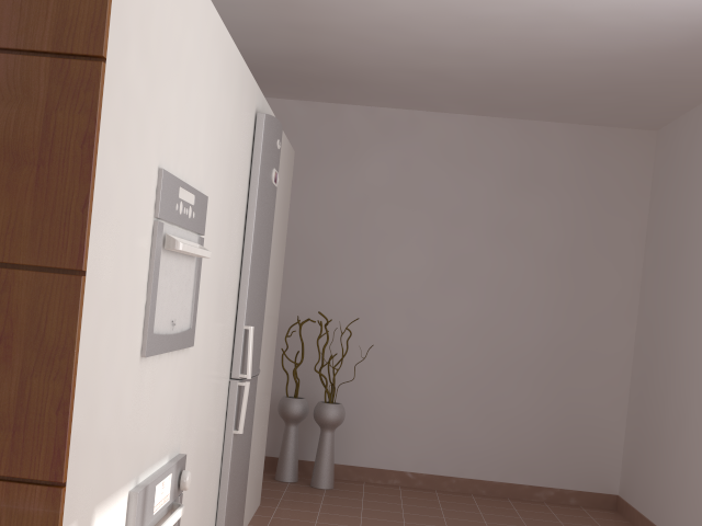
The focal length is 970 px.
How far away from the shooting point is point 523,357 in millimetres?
6448

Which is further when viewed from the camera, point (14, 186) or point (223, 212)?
point (223, 212)

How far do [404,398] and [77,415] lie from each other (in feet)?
15.6

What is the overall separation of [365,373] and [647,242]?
79.4 inches

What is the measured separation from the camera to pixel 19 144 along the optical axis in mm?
1811

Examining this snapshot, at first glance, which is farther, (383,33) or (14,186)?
(383,33)

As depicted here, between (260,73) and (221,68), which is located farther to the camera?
(260,73)

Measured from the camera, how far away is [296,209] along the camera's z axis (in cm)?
653

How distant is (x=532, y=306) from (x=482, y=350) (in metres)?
0.44

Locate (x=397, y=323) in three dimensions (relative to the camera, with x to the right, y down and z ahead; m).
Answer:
(0.31, 0.41, 6.48)

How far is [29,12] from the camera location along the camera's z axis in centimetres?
182

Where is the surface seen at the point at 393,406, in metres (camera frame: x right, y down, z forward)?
(0.28, 0.95, 6.46)

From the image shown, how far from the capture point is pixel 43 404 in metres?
1.79

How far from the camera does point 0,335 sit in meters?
1.80

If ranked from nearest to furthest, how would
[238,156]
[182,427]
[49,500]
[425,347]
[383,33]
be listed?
[49,500] → [182,427] → [238,156] → [383,33] → [425,347]

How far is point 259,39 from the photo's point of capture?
5.10 metres

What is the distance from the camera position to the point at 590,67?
505 centimetres

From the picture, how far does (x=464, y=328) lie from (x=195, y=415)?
3581 millimetres

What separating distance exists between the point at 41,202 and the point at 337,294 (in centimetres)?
473

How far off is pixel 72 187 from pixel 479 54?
11.5 ft

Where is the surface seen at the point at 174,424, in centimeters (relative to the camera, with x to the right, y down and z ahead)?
(-51, 47, 279)

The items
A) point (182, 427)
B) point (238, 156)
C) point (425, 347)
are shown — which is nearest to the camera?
point (182, 427)

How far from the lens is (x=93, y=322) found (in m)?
1.89
